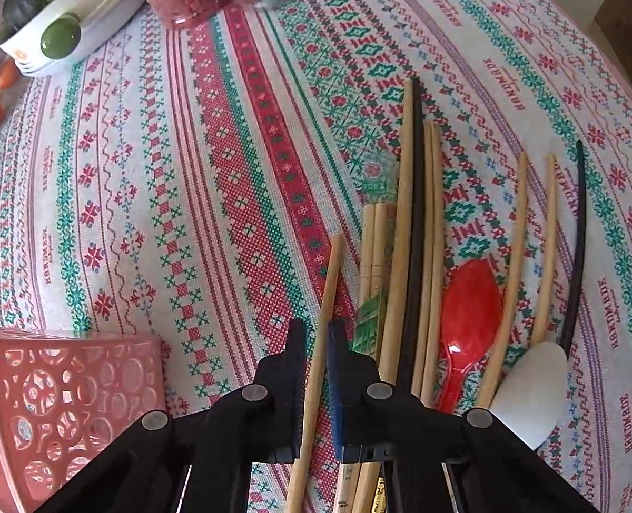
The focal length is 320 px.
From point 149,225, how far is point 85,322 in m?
0.074

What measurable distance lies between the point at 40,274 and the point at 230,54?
0.646ft

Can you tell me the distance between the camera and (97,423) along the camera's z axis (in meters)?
0.091

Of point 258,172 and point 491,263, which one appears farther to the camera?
point 258,172

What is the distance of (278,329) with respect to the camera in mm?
141

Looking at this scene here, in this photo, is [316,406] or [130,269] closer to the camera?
[316,406]

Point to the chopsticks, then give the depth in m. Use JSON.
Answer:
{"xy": [403, 229], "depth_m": 0.136}

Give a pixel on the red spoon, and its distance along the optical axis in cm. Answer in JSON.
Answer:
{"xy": [469, 308], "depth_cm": 12.5}

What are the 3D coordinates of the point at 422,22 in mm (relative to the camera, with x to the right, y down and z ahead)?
(68, -150, 160)

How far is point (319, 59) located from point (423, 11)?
0.279 ft

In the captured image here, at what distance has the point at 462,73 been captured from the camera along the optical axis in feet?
0.496

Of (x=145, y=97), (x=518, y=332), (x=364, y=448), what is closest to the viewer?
(x=364, y=448)

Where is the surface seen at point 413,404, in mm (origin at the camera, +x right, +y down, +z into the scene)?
(25, 38, 74)

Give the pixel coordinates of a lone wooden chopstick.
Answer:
[325,313]

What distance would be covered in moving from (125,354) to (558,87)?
11.05 inches

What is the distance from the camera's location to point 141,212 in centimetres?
16.0

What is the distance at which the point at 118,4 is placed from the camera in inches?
6.25

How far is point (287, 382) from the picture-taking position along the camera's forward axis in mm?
86

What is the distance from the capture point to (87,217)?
0.164m

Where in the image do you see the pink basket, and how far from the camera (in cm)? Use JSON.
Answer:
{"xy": [58, 392], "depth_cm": 7.6}

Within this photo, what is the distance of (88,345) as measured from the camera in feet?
0.316
